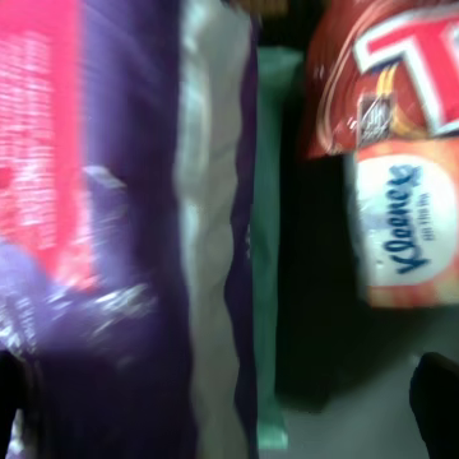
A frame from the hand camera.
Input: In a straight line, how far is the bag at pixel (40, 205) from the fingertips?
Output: Around 5.2 centimetres, I'd say.
